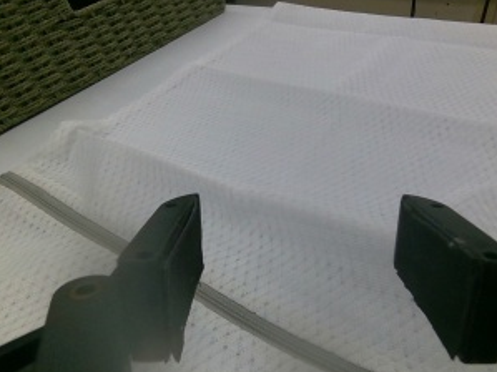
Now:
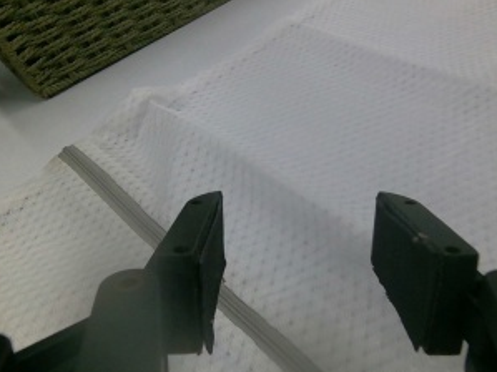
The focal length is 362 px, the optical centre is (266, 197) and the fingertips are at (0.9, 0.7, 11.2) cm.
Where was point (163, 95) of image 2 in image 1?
[89, 126]
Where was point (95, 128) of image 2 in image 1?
[30, 157]
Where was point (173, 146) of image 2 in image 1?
[100, 162]
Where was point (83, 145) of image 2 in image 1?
[19, 170]
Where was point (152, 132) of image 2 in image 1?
[81, 155]
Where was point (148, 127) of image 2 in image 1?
[77, 151]
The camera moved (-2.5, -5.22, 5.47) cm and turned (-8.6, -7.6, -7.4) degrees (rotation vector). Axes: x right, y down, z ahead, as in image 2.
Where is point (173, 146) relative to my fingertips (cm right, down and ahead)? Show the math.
Same point in image 1: (100, 162)
Lens distortion: small
Without the rotation = (100, 162) rotated by (8.6, 7.6, 7.4) degrees = (160, 91)
Shift in y = 91 - 146 = -55 px
Pixels from centre = 91 - 197 = -106 px
Depth = (focal length * move down - pixels from centre * move ahead) / shift = (362 * (-5.22) - (-106) * 5.47) / (-55) = (-1889.64 - (-579.82)) / (-55) = -1309.82 / (-55) = 23.8 cm
Right of the camera = (x - centre x) * depth / focal length = (173 - 266) * 23.8 / 362 = -6.1 cm
Down from the camera = (y - centre y) * depth / focal length = (146 - 197) * 23.8 / 362 = -3.4 cm
Offset = (right, down, depth) - fingertips = (-6.1, -3.4, 23.8) - (0.9, 0.7, 11.2) = (-7.0, -4.1, 12.6) cm
Is that point where the fingertips would close? no
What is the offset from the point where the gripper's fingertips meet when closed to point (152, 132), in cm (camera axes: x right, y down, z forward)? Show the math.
Same point in image 1: (81, 155)
Lens distortion: small
Without the rotation = (81, 155) rotated by (8.6, 7.6, 7.4) degrees = (143, 82)
Shift in y = 82 - 132 = -50 px
Pixels from centre = 82 - 197 = -115 px
Depth = (focal length * move down - pixels from centre * move ahead) / shift = (362 * (-5.22) - (-115) * 5.47) / (-50) = (-1889.64 - (-629.05)) / (-50) = -1260.59 / (-50) = 25.2 cm
Right of the camera = (x - centre x) * depth / focal length = (152 - 266) * 25.2 / 362 = -7.9 cm
Down from the camera = (y - centre y) * depth / focal length = (132 - 197) * 25.2 / 362 = -4.5 cm
Offset = (right, down, depth) - fingertips = (-7.9, -4.5, 25.2) - (0.9, 0.7, 11.2) = (-8.8, -5.2, 14.0) cm
Is that point where the fingertips would close? no
